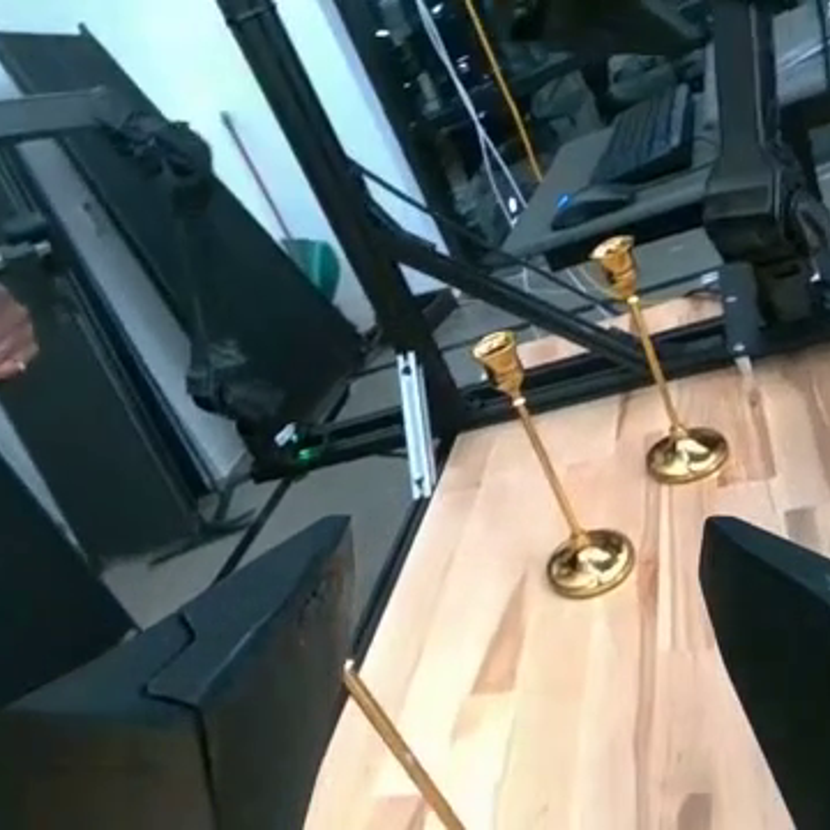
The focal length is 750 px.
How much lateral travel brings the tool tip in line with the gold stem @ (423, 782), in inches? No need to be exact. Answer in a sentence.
Lining my fingers up with the gold stem @ (423, 782) takes a sideways move of 1 inch to the left.
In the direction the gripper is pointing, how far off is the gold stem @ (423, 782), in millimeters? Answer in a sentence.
The fingertips would draw even with the gold stem @ (423, 782) after a forward move of 128 millimeters.
